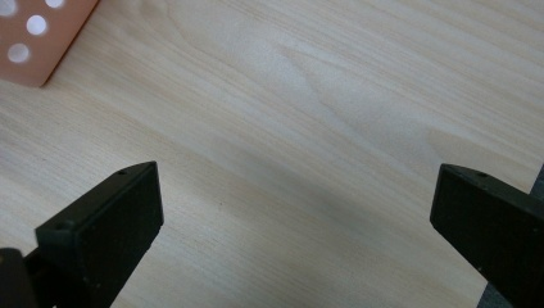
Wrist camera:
What distance is the spot at pixel (312, 268) from the camera at? Answer in cm.
=> Approximately 13.6 centimeters.
how far away is the spot at pixel (406, 205) from the camera in this shot
Answer in cm.
=> The depth is 13.7 centimeters.
How far from the camera would you say the spot at pixel (395, 44) is? Answer in cm.
=> Estimated at 14.4 centimeters.
depth of the spot at pixel (381, 121)
Answer in cm.
=> Maybe 14.1 centimeters.
What is the distance between the spot at pixel (422, 216) and the spot at pixel (381, 121), measured point to point? Answer in cm.
=> Roughly 5.1 centimeters in a straight line.
Say the depth of the spot at pixel (136, 95). Answer in cm.
=> Roughly 14.5 centimeters from the viewpoint.
Let me know the depth of the spot at pixel (422, 216). Answer in cm.
=> The camera is 13.7 centimeters from the spot at pixel (422, 216).
If I'm looking through this camera, how far away is the spot at pixel (362, 275)? Answer in cm.
=> Looks like 13.5 centimeters.
